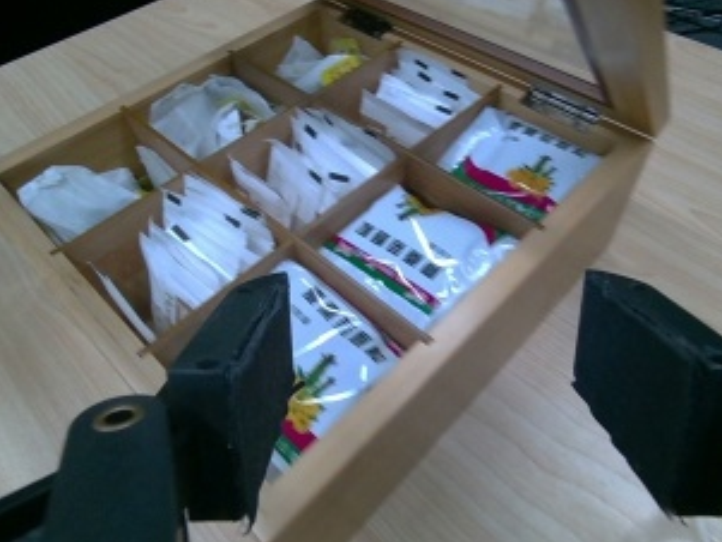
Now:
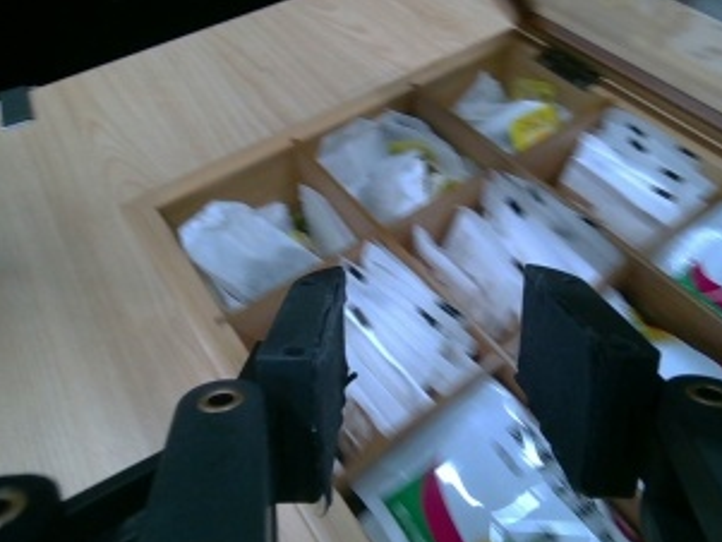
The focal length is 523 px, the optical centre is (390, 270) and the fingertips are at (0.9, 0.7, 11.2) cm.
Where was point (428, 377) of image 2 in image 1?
[236, 267]
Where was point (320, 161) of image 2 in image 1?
[153, 126]
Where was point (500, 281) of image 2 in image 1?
[303, 192]
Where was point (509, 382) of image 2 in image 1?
[303, 259]
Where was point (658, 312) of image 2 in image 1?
[434, 196]
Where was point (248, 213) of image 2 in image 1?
[87, 175]
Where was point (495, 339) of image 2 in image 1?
[293, 230]
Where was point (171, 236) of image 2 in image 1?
[12, 199]
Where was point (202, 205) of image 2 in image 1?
[41, 170]
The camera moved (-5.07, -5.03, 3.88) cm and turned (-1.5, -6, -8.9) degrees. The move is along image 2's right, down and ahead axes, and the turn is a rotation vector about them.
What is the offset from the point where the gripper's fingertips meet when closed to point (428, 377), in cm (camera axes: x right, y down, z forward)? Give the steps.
Same point in image 1: (236, 267)
Lens distortion: small
Without the rotation = (236, 267) rotated by (1.5, 6, 8.9) degrees = (297, 235)
Parallax in y = 235 − 377 = -142 px
Pixels from centre = 235 − 270 = -35 px
Depth = (focal length × move down − pixels from centre × move ahead) ÷ parallax = (523 × (-5.03) − (-35) × 3.88) ÷ (-142) = (-2630.69 − (-135.8)) ÷ (-142) = -2494.89 ÷ (-142) = 17.6 cm
Right of the camera = (x − centre x) × depth ÷ focal length = (428 − 390) × 17.6 ÷ 523 = 1.3 cm
Down from the camera = (y − centre y) × depth ÷ focal length = (377 − 270) × 17.6 ÷ 523 = 3.6 cm
From the fingertips = (right, down, depth) − fingertips = (1.3, 3.6, 17.6) − (0.9, 0.7, 11.2) = (0.4, 2.9, 6.4) cm
If I closed now, would that point be between the fingertips? no
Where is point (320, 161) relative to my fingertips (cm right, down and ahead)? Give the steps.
Same point in image 1: (153, 126)
Lens distortion: small
Without the rotation = (153, 126) rotated by (1.5, 6, 8.9) degrees = (239, 87)
Parallax in x = 239 − 320 = -81 px
Pixels from centre = 239 − 390 = -151 px
Depth = (focal length × move right − pixels from centre × move ahead) ÷ parallax = (523 × (-5.07) − (-151) × 3.88) ÷ (-81) = (-2651.61 − (-585.88)) ÷ (-81) = -2065.73 ÷ (-81) = 25.5 cm
Right of the camera = (x − centre x) × depth ÷ focal length = (320 − 390) × 25.5 ÷ 523 = -3.4 cm
Down from the camera = (y − centre y) × depth ÷ focal length = (161 − 270) × 25.5 ÷ 523 = -5.3 cm
From the fingertips = (right, down, depth) − fingertips = (-3.4, -5.3, 25.5) − (0.9, 0.7, 11.2) = (-4.3, -6.0, 14.3) cm
If I closed now, would that point be between the fingertips? no
